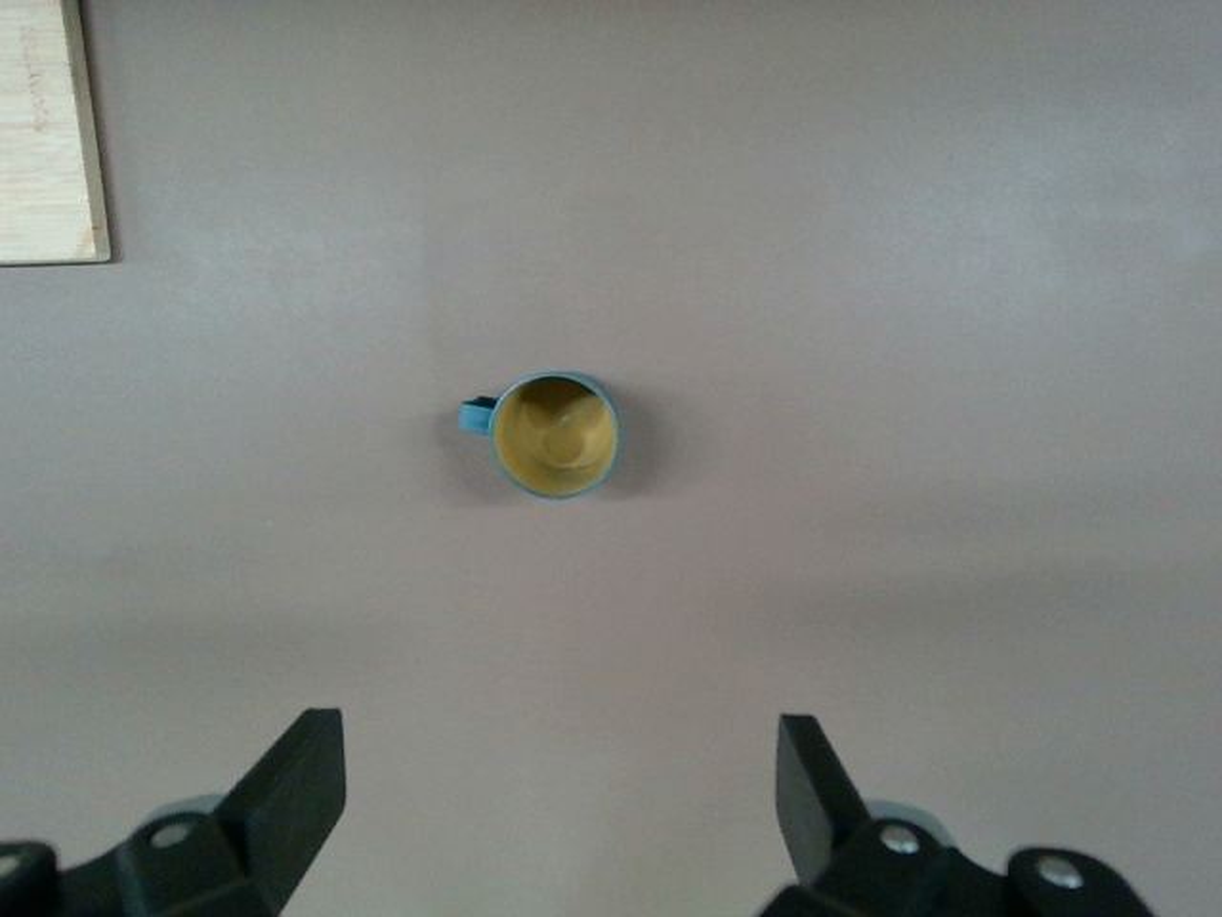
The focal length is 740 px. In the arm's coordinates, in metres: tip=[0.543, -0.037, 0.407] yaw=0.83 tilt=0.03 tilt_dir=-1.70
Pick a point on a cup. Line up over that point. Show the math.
Cup: pixel (554, 428)
Where the gripper would land: (606, 477)
Gap right in the image ≈ -0.040 m
Gap up in the image ≈ 0.031 m
Image right, in the arm's axes = (cos(yaw), sin(yaw)) = (cos(0.83), sin(0.83)) = (0.675, 0.738)
Image up, in the arm's axes = (-sin(yaw), cos(yaw)) = (-0.738, 0.675)
Move = gap right × image right + gap up × image up = -0.040 × (0.675, 0.738) + 0.031 × (-0.738, 0.675) = (-0.050, -0.009) m
Target = tip + move = (0.543, -0.037) + (-0.050, -0.009) = (0.493, -0.046) m
Distance to move = √((-0.050)² + (-0.009)²) = 0.051 m
Lined up before moving (within 0.02 m)? 0.051 ≥ 0.02, so no
